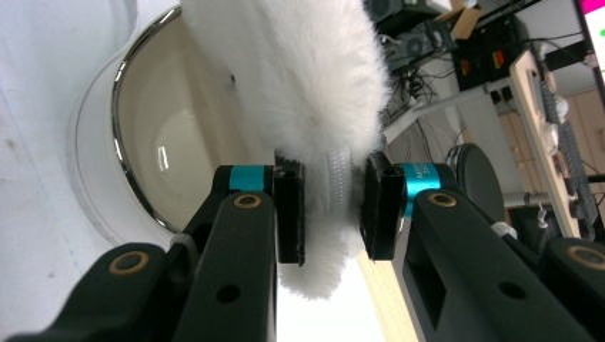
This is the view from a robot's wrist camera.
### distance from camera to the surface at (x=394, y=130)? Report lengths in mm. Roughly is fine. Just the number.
1528

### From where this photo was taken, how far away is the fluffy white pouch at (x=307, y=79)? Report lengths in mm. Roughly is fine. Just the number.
97

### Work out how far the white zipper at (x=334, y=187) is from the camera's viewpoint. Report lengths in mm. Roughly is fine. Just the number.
99

